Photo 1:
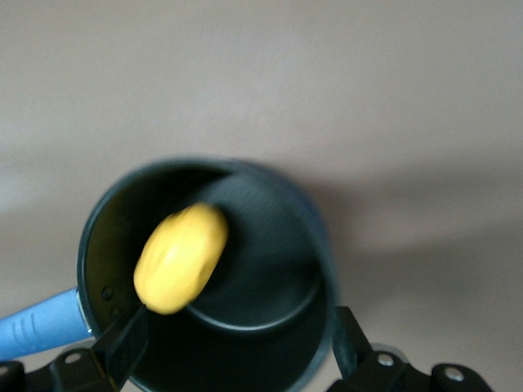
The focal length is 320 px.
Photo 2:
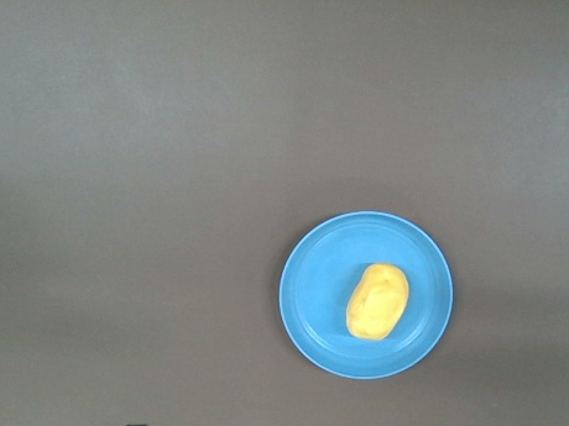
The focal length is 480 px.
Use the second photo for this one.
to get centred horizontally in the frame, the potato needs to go left.
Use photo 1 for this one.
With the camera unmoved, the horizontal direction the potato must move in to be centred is right.
